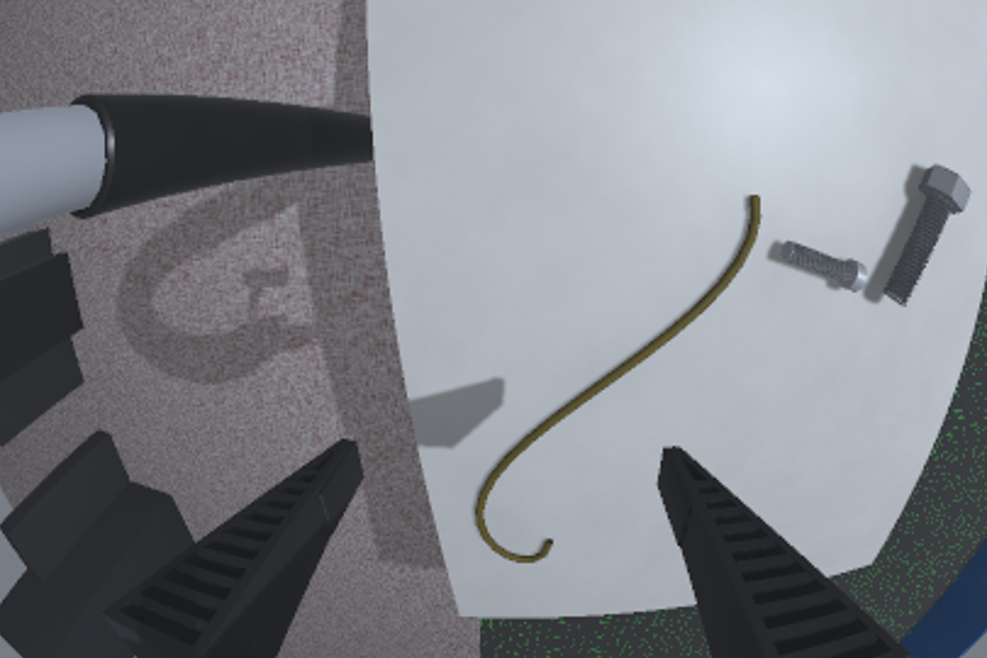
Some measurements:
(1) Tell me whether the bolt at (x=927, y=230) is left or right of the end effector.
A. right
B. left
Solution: A. right
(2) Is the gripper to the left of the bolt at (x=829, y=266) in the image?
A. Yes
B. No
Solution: A. Yes
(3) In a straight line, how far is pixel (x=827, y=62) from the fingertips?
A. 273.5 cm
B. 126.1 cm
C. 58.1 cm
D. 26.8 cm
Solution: D. 26.8 cm
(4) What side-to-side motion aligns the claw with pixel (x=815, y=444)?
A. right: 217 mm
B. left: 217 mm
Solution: A. right: 217 mm
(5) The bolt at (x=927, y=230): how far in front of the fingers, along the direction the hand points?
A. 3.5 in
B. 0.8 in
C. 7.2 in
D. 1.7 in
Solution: A. 3.5 in
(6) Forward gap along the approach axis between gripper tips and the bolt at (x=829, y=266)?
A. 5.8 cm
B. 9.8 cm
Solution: B. 9.8 cm
